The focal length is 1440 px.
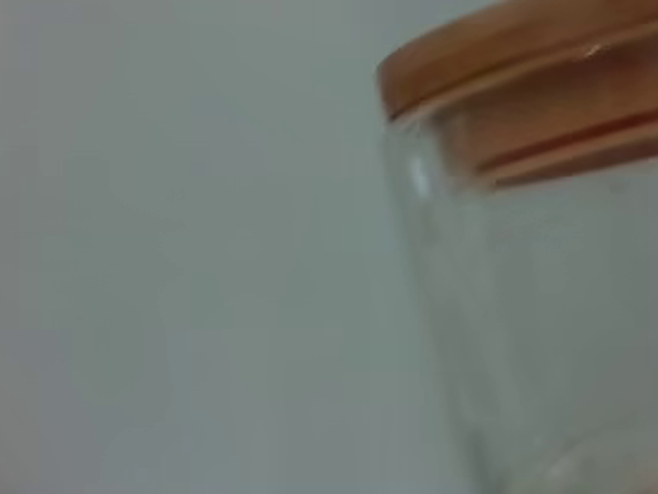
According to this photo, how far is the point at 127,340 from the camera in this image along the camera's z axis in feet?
2.883

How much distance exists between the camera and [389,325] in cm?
71.5

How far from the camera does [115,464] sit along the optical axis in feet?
2.991

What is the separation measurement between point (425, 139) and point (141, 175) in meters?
0.508

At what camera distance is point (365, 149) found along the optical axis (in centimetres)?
70.6

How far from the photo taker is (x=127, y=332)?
2.877ft

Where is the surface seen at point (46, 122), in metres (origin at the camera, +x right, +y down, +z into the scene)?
(-0.174, -0.076, 0.898)

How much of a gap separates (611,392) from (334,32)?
36.5cm

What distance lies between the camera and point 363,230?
2.349ft

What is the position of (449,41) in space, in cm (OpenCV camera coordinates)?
(2.6, -4.5, 31.6)

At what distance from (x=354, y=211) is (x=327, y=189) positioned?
0.020 m

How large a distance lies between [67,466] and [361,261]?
328mm

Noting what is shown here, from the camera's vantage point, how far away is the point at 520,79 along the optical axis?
30.9 centimetres

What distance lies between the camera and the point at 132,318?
87.0 cm

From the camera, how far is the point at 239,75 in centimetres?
76.2

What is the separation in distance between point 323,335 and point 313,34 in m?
0.155

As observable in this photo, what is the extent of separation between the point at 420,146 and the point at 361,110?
0.353 meters

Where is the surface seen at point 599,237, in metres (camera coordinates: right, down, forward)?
(0.071, -0.002, 0.376)
